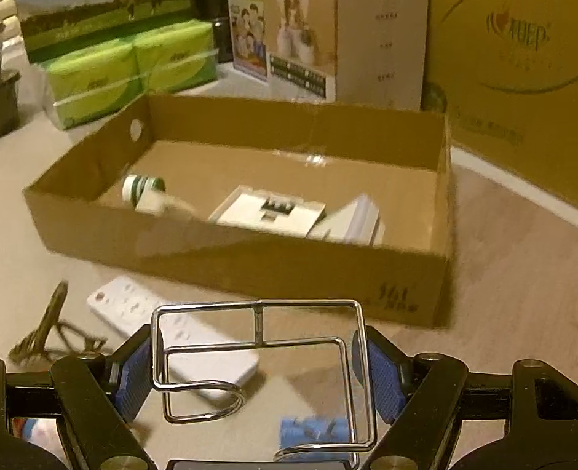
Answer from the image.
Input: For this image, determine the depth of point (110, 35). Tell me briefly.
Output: In camera coordinates, point (110, 35) has a depth of 60.9 centimeters.
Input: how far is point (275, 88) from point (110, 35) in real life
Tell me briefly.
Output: The real-world distance between point (110, 35) and point (275, 88) is approximately 28.9 centimeters.
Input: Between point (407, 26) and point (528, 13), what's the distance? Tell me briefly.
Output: The segment joining point (407, 26) and point (528, 13) has a length of 13.3 centimeters.
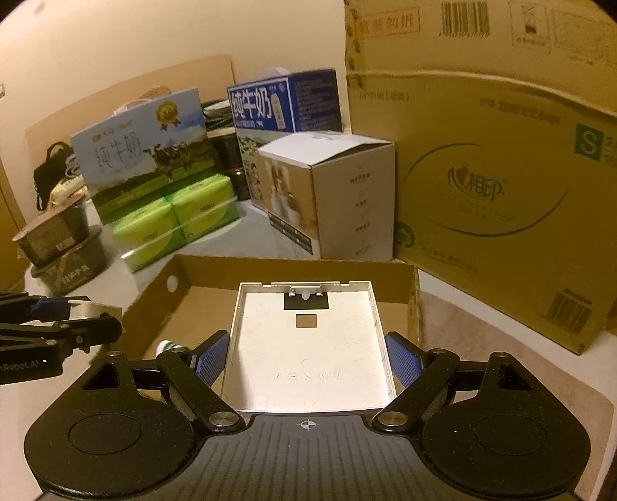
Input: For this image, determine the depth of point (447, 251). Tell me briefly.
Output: In camera coordinates, point (447, 251) has a depth of 34.7 centimeters.
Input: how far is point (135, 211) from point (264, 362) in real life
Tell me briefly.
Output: The real-world distance between point (264, 362) and point (135, 211) is approximately 51.2 centimeters.
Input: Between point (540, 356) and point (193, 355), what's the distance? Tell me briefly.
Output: The segment joining point (540, 356) and point (193, 355) has a length of 35.8 centimeters.
